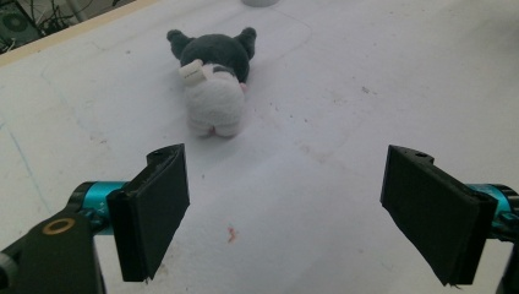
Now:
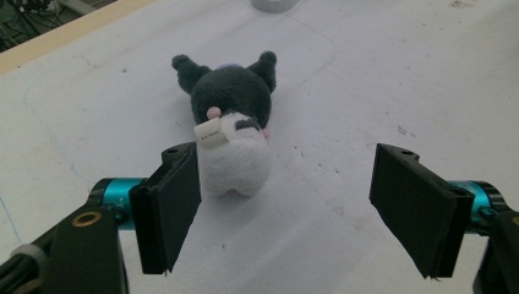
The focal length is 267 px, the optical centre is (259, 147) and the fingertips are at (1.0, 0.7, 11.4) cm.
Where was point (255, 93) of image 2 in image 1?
[233, 52]
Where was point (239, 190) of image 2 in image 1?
[217, 127]
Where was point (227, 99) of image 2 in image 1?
[208, 54]
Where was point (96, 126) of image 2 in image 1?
[101, 92]
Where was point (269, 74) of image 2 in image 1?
[249, 42]
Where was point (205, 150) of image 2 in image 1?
[187, 87]
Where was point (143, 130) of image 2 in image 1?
[141, 94]
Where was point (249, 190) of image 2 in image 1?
[225, 126]
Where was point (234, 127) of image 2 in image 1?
[212, 70]
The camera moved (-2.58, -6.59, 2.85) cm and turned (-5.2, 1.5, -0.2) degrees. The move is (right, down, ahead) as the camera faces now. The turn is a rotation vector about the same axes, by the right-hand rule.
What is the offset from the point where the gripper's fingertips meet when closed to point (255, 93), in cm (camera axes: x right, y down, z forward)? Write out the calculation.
Match in image 1: (233, 52)
Lens distortion: small
Without the rotation = (233, 52) rotated by (5.2, -1.5, 0.2) degrees = (225, 23)
Parallax in y = 23 - 93 = -70 px
Pixels from centre = 23 - 147 = -124 px
Depth = (focal length × move down - pixels from centre × move ahead) / parallax = (267 × (-6.59) - (-124) × 2.85) / (-70) = (-1759.53 - (-353.4)) / (-70) = -1406.13 / (-70) = 20.1 cm
Right of the camera = (x - centre x) × depth / focal length = (255 - 259) × 20.1 / 267 = -0.3 cm
Down from the camera = (y - centre y) × depth / focal length = (93 - 147) × 20.1 / 267 = -4.1 cm
From the fingertips = (right, down, depth) - fingertips = (-0.3, -4.1, 20.1) - (1.0, 0.7, 11.4) = (-1.3, -4.8, 8.7) cm
Is that point where the fingertips would close? no
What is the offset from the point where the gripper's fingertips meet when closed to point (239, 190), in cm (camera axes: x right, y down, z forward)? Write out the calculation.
Match in image 1: (217, 127)
Lens distortion: small
Without the rotation = (217, 127) rotated by (5.2, -1.5, 0.2) degrees = (209, 102)
Parallax in y = 102 - 190 = -88 px
Pixels from centre = 102 - 147 = -45 px
Depth = (focal length × move down - pixels from centre × move ahead) / parallax = (267 × (-6.59) - (-45) × 2.85) / (-88) = (-1759.53 - (-128.25)) / (-88) = -1631.28 / (-88) = 18.5 cm
Right of the camera = (x - centre x) × depth / focal length = (239 - 259) × 18.5 / 267 = -1.4 cm
Down from the camera = (y - centre y) × depth / focal length = (190 - 147) × 18.5 / 267 = 3.0 cm
From the fingertips = (right, down, depth) - fingertips = (-1.4, 3.0, 18.5) - (1.0, 0.7, 11.4) = (-2.4, 2.3, 7.1) cm
Is that point where the fingertips would close? no
